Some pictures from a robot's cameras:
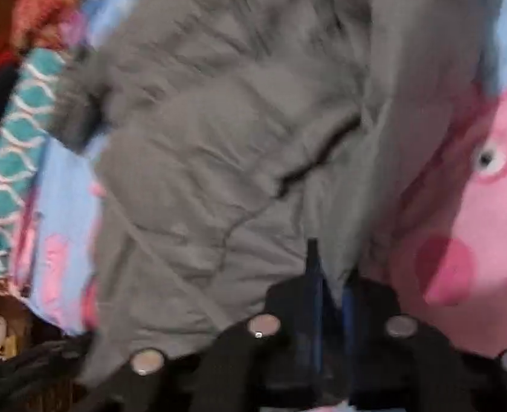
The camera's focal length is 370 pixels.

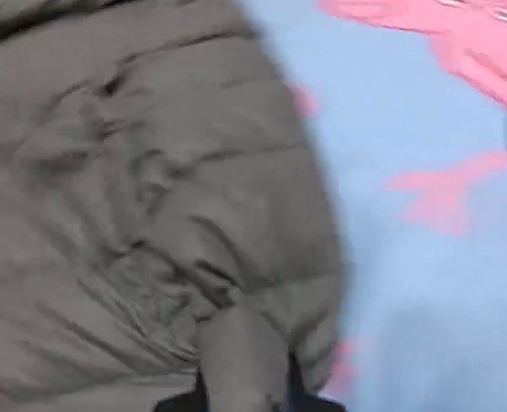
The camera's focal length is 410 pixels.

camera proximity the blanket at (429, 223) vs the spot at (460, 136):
blanket at (429, 223)
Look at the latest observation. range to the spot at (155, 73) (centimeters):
19.3
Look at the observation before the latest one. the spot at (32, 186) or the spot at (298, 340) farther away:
spot at (32, 186)
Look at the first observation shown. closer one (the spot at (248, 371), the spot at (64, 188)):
spot at (248, 371)
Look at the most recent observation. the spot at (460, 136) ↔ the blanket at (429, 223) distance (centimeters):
5.4
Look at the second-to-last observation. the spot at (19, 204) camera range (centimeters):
74.1
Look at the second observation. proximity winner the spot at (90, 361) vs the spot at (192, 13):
spot at (90, 361)
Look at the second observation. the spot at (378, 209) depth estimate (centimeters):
14.7
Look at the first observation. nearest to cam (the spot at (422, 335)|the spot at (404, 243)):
spot at (422, 335)
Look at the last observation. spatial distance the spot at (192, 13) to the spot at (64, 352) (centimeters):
20.9
